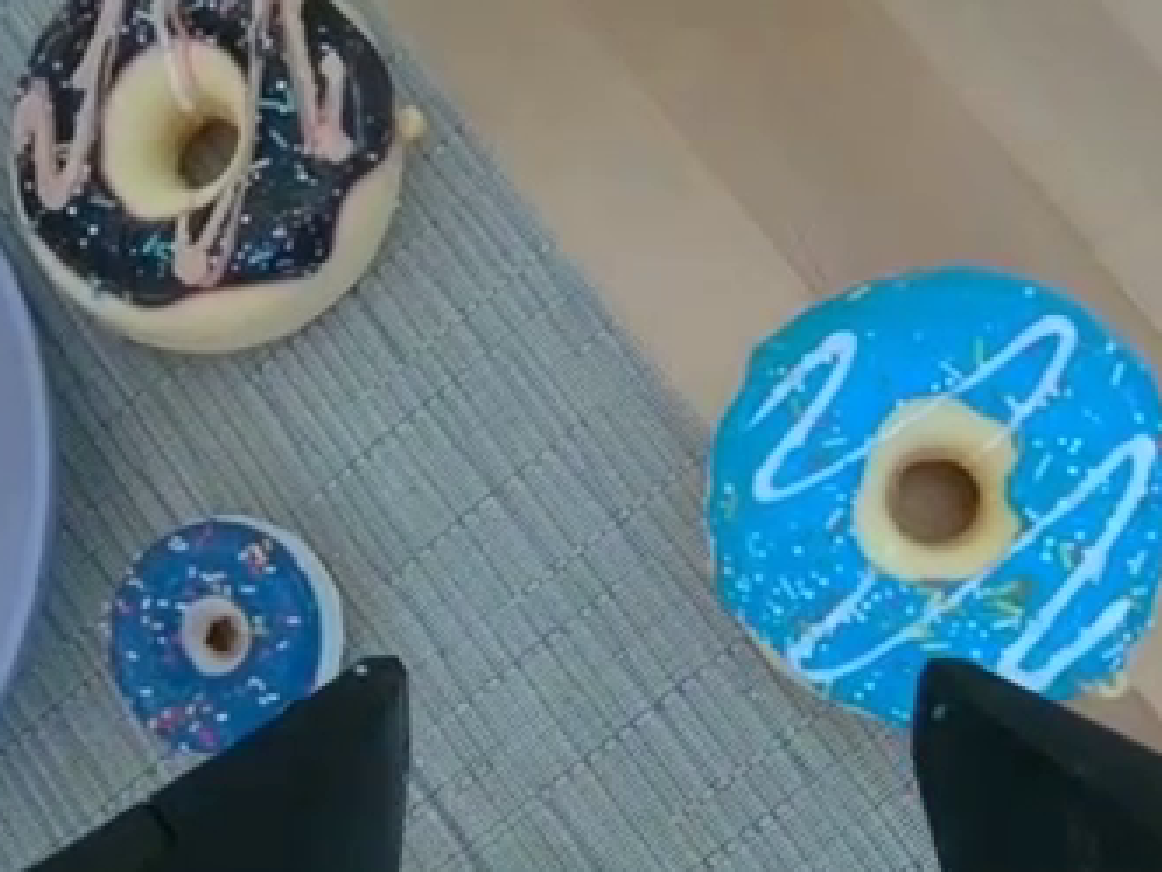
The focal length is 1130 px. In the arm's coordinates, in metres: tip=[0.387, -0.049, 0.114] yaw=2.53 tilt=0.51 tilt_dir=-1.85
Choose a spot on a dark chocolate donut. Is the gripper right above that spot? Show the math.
Dark chocolate donut: at (204, 145)
Where the gripper would land: (722, 711)
Error right in the picture ~ -0.110 m
Error up in the picture ~ 0.122 m
Picture right, in the arm's axes = (cos(yaw), sin(yaw)) = (cos(2.53), sin(2.53)) = (-0.819, 0.574)
Picture up, in the arm's axes = (-sin(yaw), cos(yaw)) = (-0.574, -0.819)
Move = error right * picture right + error up * picture up = -0.110 * (-0.819, 0.574) + 0.122 * (-0.574, -0.819) = (0.020, -0.163) m
Target = tip + move = (0.387, -0.049) + (0.020, -0.163) = (0.407, -0.212) m
Length of the move = sqrt(0.020**2 + (-0.163)**2) = 0.164 m
Lined up (within 0.02 m)? 0.164 >= 0.02, so no
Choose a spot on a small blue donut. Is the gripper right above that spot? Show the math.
Small blue donut: at (222, 632)
Where the gripper would land: (722, 711)
Error right in the picture ~ -0.102 m
Error up in the picture ~ 0.015 m
Picture right, in the arm's axes = (cos(yaw), sin(yaw)) = (cos(2.53), sin(2.53)) = (-0.819, 0.574)
Picture up, in the arm's axes = (-sin(yaw), cos(yaw)) = (-0.574, -0.819)
Move = error right * picture right + error up * picture up = -0.102 * (-0.819, 0.574) + 0.015 * (-0.574, -0.819) = (0.075, -0.071) m
Target = tip + move = (0.387, -0.049) + (0.075, -0.071) = (0.462, -0.120) m
Length of the move = sqrt(0.075**2 + (-0.071)**2) = 0.103 m
Lined up (within 0.02 m)? 0.103 >= 0.02, so no
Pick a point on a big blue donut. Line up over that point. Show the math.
Big blue donut: at (943, 492)
Where the gripper would land: (722, 711)
Error right in the picture ~ 0.042 m
Error up in the picture ~ 0.041 m
Picture right, in the arm's axes = (cos(yaw), sin(yaw)) = (cos(2.53), sin(2.53)) = (-0.819, 0.574)
Picture up, in the arm's axes = (-sin(yaw), cos(yaw)) = (-0.574, -0.819)
Move = error right * picture right + error up * picture up = 0.042 * (-0.819, 0.574) + 0.041 * (-0.574, -0.819) = (-0.058, -0.009) m
Target = tip + move = (0.387, -0.049) + (-0.058, -0.009) = (0.329, -0.058) m
Length of the move = sqrt((-0.058)**2 + (-0.009)**2) = 0.059 m
Lined up before the move (within 0.02 m)? 0.059 >= 0.02, so no
